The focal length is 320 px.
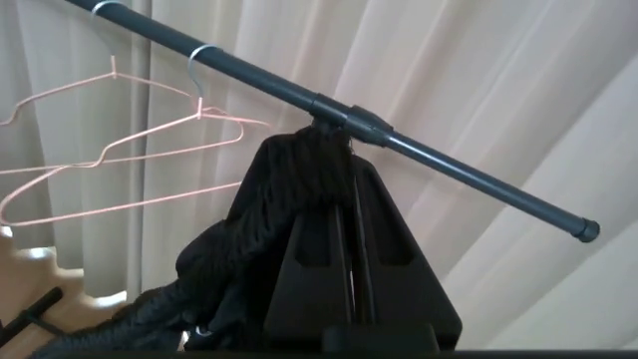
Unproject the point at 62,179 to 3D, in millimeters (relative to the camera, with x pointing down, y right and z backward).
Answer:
(-3, -837, -1042)

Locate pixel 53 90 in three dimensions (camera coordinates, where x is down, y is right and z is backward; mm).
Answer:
(-242, -706, -848)

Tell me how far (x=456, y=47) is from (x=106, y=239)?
47.16 inches

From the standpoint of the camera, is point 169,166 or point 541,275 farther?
point 169,166

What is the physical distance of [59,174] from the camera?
3.372 feet

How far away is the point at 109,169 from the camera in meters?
0.944

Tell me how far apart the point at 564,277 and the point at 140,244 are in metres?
1.120

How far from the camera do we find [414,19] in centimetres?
52.3

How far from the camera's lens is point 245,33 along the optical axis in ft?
1.999

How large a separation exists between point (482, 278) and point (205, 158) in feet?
2.330

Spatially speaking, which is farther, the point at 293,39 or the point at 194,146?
the point at 194,146

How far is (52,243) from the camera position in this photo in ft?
4.285

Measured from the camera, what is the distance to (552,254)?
2.100ft

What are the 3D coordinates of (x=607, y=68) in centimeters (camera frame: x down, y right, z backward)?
(-16.6, 42.5, -46.8)

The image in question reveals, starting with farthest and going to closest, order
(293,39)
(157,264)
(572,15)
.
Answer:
(157,264)
(293,39)
(572,15)

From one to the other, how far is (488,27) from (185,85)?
600mm

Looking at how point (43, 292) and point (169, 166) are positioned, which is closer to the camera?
point (169, 166)

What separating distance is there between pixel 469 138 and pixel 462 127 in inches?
1.01

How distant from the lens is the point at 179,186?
0.877 m

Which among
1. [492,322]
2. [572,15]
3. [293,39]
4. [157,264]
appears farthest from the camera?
[157,264]

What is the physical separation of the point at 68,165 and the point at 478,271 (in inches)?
46.37

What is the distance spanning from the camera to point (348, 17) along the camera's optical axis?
1.768 ft

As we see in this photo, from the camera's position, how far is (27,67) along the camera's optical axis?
85.0 centimetres
